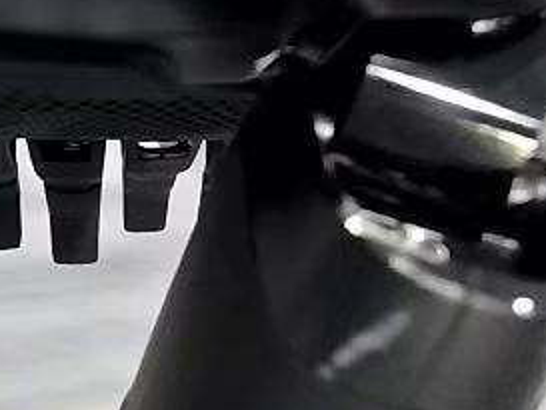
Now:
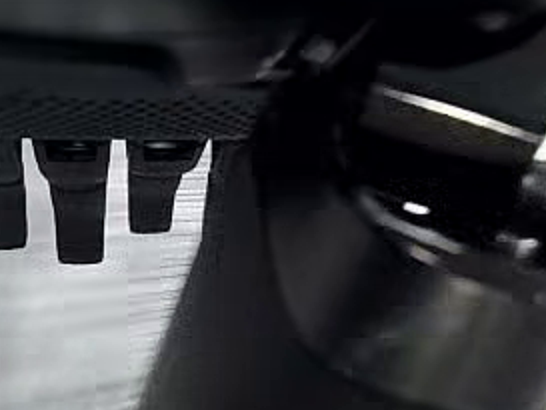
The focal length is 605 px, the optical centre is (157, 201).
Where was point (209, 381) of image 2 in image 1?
on the gripper
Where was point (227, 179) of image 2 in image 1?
on the gripper
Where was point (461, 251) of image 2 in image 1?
on the gripper
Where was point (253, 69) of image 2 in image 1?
on the gripper
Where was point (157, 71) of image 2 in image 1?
on the gripper
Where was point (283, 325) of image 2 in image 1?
on the gripper
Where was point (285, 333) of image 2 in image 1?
on the gripper
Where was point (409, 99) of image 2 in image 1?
moved
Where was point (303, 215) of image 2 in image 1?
on the gripper
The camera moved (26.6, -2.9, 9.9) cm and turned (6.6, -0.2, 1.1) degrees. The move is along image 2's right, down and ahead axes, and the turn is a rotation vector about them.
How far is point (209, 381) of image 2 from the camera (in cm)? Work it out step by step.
Match in image 1: it moves with the camera, so can't triangulate
Depth: about 7.8 cm
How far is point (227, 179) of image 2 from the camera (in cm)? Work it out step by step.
Match in image 1: it moves with the camera, so can't triangulate
Depth: about 7.7 cm
